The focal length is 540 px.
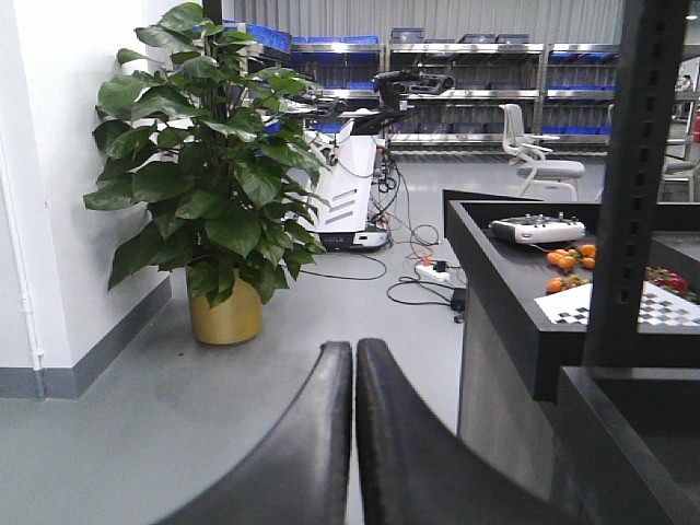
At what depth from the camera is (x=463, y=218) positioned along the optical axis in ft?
4.05

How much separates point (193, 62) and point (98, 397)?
1174 millimetres

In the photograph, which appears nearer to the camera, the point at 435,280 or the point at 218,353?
the point at 218,353

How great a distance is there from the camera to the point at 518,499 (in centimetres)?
6.4

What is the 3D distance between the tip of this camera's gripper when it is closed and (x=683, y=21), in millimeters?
554

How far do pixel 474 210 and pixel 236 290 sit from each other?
3.661ft

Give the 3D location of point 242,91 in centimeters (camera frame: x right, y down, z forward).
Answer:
(-40.8, -60.0, 211.1)

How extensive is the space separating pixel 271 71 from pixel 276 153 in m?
0.30

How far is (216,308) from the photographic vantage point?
2.15m

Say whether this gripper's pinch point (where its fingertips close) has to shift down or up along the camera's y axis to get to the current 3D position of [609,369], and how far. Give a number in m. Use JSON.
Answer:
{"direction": "down", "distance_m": 0.105}

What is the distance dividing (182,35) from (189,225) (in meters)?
0.67

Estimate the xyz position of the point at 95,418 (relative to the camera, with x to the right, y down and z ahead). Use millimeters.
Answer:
(-803, 553, 1746)

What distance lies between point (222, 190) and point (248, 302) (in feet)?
1.58

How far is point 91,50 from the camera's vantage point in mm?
1902

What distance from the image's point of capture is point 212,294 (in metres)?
1.99

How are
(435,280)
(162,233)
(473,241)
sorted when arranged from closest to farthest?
(473,241) < (162,233) < (435,280)

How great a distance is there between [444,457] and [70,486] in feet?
5.53

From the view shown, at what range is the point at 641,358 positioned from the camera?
66.5 cm

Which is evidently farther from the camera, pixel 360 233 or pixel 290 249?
pixel 360 233

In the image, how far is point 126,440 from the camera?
1.64 meters

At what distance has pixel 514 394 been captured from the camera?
0.98 metres

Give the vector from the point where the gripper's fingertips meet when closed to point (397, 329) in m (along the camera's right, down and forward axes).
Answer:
(0.221, 0.344, 2.278)

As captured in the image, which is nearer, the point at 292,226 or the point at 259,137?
the point at 259,137

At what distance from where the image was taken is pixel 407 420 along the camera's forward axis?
0.09 m

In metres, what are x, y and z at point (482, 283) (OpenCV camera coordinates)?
(0.256, 0.073, 1.025)

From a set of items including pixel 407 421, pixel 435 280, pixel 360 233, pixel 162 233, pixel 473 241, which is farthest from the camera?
pixel 360 233

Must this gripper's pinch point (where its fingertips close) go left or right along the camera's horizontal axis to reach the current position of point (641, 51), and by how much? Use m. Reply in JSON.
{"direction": "right", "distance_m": 0.285}
